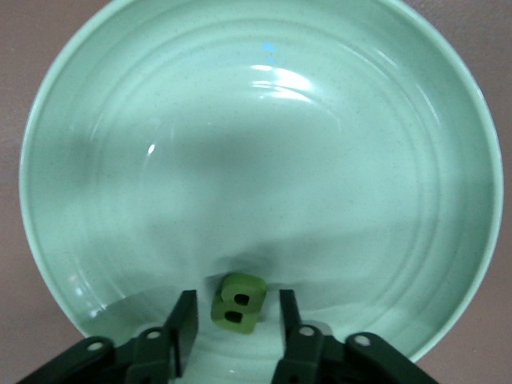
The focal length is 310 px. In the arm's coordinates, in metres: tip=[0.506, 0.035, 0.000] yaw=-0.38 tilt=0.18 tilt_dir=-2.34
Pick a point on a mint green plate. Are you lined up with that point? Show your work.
Mint green plate: at (301, 144)
Going straight down, the gripper lands at: (237, 305)
Offset right in the picture ≈ 0.030 m
Offset up in the picture ≈ 0.085 m
Picture right, in the arm's axes = (cos(yaw), sin(yaw)) = (cos(-0.38), sin(-0.38)) = (0.929, -0.371)
Picture up, in the arm's axes = (-sin(yaw), cos(yaw)) = (0.371, 0.929)
Move = offset right · picture right + offset up · picture up = 0.030 · (0.929, -0.371) + 0.085 · (0.371, 0.929) = (0.059, 0.068) m
New position = tip + move = (0.506, 0.035) + (0.059, 0.068) = (0.565, 0.103) m
Distance to move = √(0.059² + 0.068²) = 0.090 m
Lined up (within 0.02 m)? 0.090 ≥ 0.02, so no
